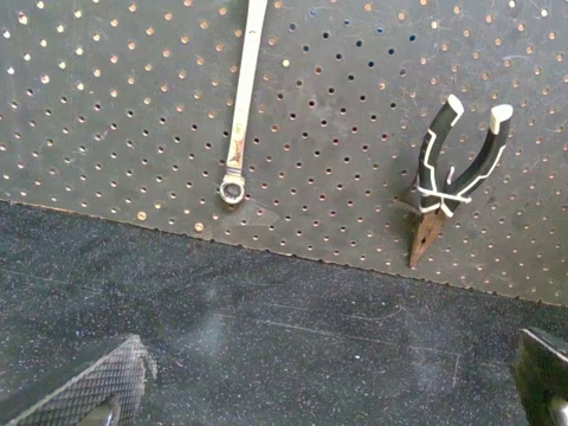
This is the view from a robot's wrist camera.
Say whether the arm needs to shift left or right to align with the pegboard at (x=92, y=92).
left
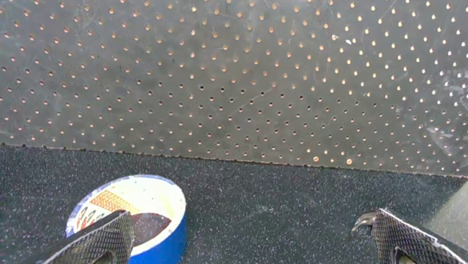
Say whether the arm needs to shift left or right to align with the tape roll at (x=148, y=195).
left
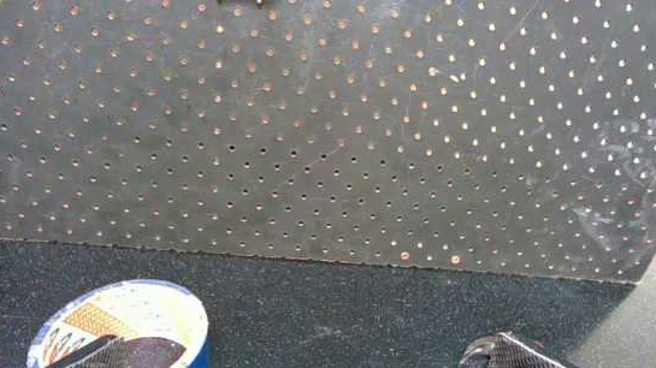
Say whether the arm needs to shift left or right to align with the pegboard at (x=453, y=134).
right
